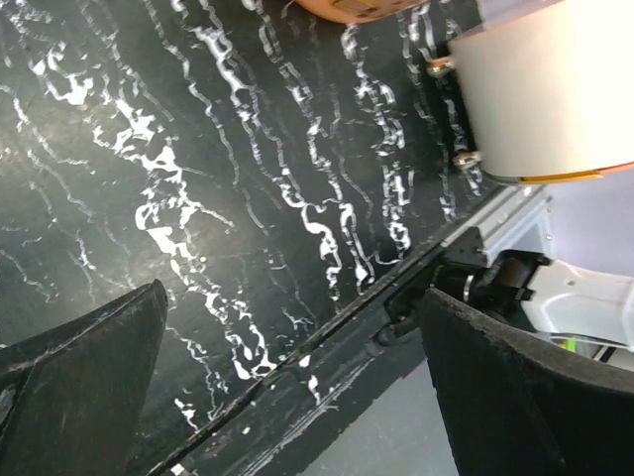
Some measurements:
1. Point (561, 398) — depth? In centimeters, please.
7.0 cm.
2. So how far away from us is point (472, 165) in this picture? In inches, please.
22.9 in.
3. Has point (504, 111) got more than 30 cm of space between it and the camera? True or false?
True.
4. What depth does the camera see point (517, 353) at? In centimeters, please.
8.9 cm.
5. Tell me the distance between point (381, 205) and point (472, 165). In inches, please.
6.0 in.
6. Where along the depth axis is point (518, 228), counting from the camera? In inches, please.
27.6 in.
